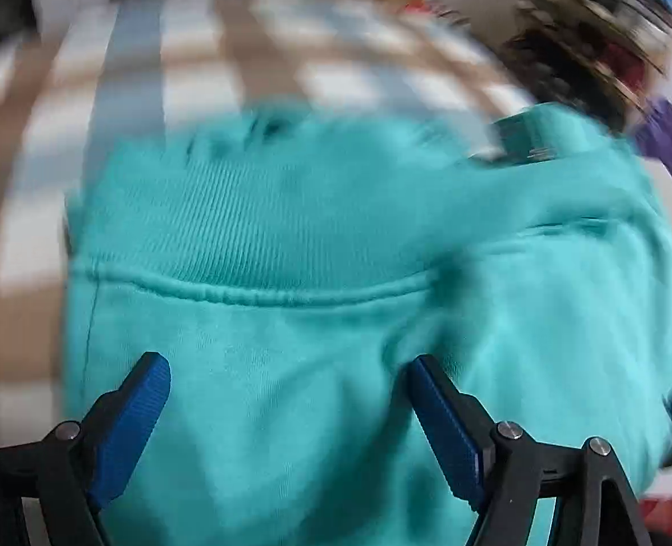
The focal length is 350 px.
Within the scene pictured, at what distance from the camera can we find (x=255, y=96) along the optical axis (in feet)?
0.801

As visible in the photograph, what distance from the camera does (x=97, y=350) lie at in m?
0.106

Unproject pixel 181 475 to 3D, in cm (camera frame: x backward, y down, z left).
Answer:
(-9.8, 7.1, 5.1)

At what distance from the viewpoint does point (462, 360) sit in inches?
5.20

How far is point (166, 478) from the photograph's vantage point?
0.096 metres

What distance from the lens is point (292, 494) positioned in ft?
0.346

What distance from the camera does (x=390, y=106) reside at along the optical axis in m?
0.280

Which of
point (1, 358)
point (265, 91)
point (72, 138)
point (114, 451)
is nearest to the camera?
point (114, 451)

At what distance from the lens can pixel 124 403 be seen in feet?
0.253

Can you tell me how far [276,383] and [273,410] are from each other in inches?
0.41

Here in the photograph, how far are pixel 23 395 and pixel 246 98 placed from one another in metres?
0.250

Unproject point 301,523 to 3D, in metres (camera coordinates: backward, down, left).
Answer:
(-0.101, 0.089, 0.009)

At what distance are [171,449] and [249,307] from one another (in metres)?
0.062

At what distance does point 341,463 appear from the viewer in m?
0.113

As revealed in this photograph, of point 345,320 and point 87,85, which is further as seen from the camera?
point 87,85

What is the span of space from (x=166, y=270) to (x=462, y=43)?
539 millimetres

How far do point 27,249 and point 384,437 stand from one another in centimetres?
20.8

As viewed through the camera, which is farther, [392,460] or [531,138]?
[531,138]

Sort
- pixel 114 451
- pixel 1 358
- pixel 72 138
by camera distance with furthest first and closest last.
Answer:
pixel 72 138
pixel 1 358
pixel 114 451

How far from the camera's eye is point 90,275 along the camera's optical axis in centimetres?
11.7

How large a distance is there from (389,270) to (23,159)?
0.843ft

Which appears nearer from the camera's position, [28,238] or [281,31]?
[28,238]

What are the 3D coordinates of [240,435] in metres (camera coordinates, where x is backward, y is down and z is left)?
(-0.111, 0.058, 0.032)
